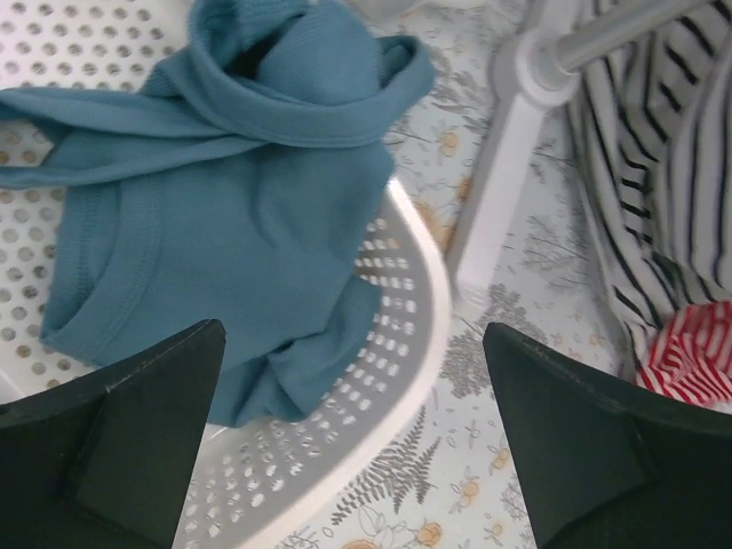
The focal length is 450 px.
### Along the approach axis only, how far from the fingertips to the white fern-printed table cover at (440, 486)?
1.0 cm.

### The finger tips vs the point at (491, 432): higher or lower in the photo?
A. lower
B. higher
B

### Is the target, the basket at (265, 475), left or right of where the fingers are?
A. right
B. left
B

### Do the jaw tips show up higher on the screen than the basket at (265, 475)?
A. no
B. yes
B

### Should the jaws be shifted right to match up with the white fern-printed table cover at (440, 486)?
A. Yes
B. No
A

